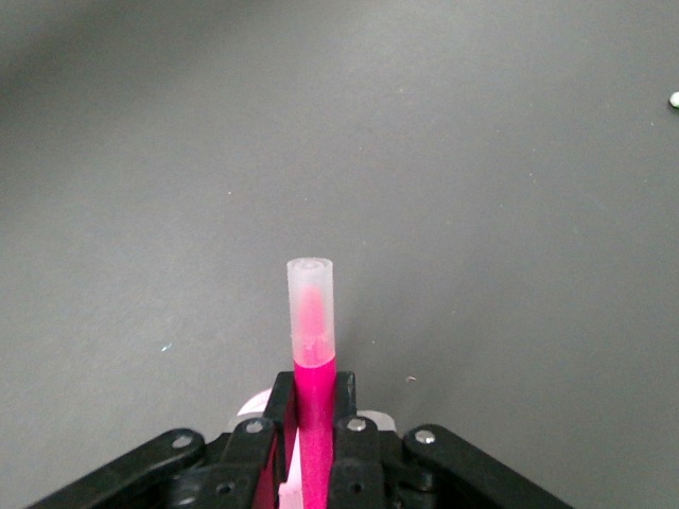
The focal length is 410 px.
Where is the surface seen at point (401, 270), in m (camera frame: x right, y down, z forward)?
(0.053, 0.011, 0.371)

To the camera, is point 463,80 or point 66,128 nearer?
point 66,128

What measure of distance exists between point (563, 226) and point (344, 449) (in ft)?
1.268

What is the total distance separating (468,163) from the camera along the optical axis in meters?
0.406

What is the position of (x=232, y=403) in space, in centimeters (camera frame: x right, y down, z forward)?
(-8.6, 11.4, 32.2)

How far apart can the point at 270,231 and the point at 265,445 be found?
259 millimetres

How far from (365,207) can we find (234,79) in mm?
169

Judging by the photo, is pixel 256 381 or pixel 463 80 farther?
pixel 463 80

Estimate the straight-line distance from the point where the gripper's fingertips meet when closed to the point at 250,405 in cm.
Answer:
16.7

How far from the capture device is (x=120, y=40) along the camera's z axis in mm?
365

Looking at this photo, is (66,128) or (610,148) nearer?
(66,128)

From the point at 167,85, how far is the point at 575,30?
0.450 metres

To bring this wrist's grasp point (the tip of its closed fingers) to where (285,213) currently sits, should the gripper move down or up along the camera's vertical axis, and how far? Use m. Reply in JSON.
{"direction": "up", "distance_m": 0.102}

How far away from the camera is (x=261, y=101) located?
1.241 feet

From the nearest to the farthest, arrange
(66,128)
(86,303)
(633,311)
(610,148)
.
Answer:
(86,303)
(66,128)
(633,311)
(610,148)

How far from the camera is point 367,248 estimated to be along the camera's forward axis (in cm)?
36.9

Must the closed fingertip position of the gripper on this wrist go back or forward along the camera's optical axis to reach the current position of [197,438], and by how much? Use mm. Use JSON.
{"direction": "back", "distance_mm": 51}

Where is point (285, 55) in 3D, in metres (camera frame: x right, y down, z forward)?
(-0.055, -0.195, 0.393)

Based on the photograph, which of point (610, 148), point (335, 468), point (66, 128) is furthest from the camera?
point (610, 148)

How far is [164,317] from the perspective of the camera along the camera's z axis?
0.326 meters

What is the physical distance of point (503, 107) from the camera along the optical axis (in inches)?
16.84

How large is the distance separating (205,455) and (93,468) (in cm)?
25.2

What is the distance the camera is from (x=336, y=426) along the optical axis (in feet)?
0.394

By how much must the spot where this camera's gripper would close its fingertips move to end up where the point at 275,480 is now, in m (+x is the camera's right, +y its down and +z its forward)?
(-0.009, 0.003, -0.044)

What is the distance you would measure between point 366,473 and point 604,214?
17.20 inches

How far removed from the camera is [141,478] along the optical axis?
0.096 metres

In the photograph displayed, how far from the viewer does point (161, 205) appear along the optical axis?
1.125 feet
